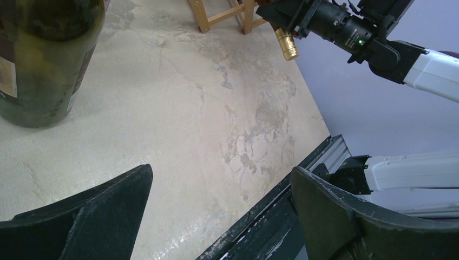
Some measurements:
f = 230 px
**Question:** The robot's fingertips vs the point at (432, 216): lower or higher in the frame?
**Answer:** higher

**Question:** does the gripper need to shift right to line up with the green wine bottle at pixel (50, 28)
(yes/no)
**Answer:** no

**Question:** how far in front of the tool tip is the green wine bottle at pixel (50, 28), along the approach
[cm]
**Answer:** 6.5 cm

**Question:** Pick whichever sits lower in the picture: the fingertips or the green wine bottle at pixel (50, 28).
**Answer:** the fingertips

